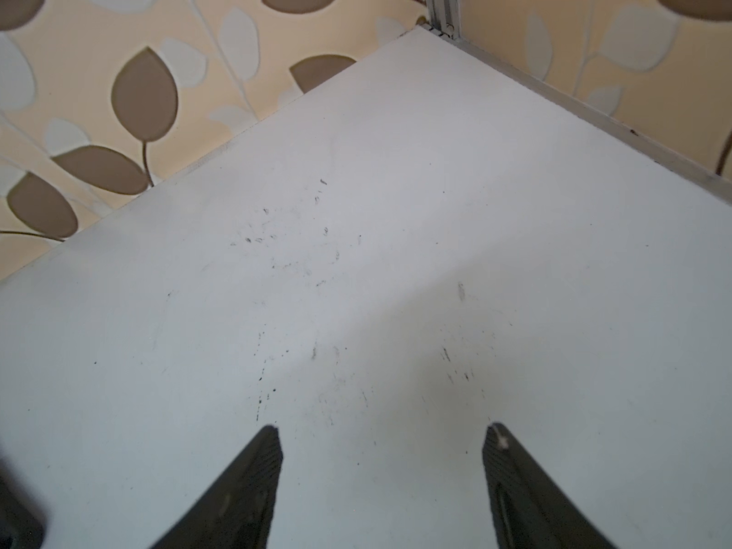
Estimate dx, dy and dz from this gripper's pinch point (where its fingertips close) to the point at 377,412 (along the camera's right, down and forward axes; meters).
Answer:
(0.004, 0.034, 0.103)

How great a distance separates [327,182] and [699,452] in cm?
32.6

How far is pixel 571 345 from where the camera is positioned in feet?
0.58

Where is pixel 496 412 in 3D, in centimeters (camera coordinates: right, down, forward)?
(7.6, 7.4, 17.5)

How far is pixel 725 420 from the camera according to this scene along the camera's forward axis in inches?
5.47

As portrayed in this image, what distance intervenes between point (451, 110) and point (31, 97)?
0.50 m

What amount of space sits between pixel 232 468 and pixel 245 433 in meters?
0.17

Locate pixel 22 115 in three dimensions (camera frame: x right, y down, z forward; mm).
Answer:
(-417, -182, 394)

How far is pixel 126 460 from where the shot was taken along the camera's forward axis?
0.25 metres

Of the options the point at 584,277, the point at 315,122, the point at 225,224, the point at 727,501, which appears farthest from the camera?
the point at 315,122

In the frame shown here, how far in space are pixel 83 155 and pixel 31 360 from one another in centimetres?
25.6

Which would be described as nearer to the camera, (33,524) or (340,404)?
(340,404)

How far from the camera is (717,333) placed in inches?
6.09

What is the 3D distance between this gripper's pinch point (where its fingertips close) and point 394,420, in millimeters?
105

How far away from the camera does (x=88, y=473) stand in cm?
25.5

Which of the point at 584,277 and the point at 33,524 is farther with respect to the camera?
the point at 33,524

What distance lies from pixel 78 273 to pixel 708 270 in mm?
625

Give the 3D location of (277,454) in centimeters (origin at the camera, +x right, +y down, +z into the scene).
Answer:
(-2.6, 5.1, 9.6)

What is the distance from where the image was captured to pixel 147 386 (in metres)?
0.28

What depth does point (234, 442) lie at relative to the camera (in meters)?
0.22

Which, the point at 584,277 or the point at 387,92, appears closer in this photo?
the point at 584,277

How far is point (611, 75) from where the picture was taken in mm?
282

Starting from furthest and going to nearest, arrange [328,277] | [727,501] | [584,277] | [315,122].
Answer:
1. [315,122]
2. [328,277]
3. [584,277]
4. [727,501]

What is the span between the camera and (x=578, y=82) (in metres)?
0.32

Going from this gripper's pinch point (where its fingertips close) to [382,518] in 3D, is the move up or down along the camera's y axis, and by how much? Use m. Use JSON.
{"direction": "down", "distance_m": 0.077}

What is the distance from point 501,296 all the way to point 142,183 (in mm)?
541

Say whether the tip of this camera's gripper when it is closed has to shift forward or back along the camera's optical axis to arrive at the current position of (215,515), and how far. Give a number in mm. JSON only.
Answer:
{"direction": "back", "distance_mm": 32}
